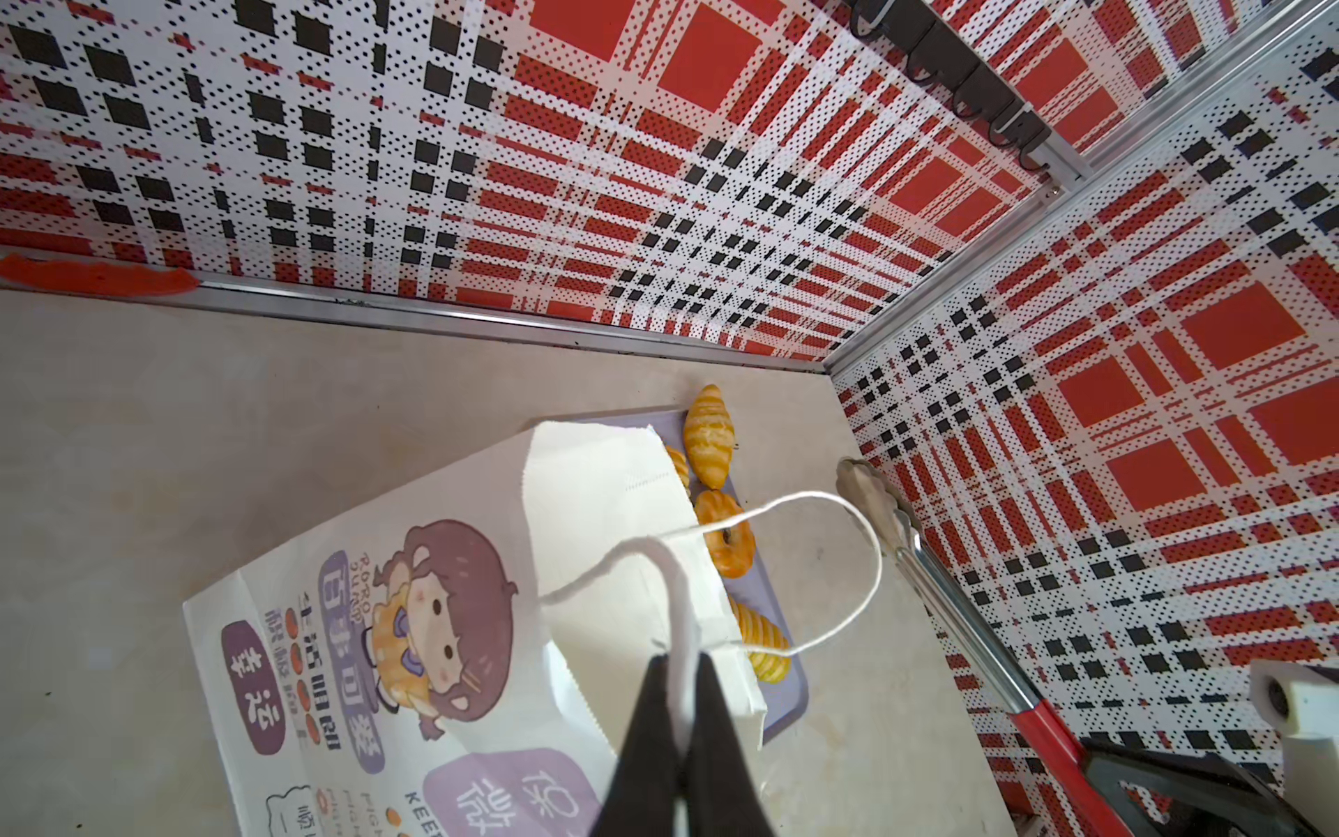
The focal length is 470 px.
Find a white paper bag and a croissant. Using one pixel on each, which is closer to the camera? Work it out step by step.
White paper bag: at (402, 695), depth: about 18.3 cm
Croissant: at (708, 428), depth: about 61.5 cm
Comparison: 18.3 < 61.5
Closer to the camera: white paper bag
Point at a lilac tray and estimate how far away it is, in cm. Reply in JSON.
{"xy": [788, 695], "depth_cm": 55.5}
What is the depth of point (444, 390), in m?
0.509
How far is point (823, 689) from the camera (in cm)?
59.2
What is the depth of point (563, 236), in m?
0.555
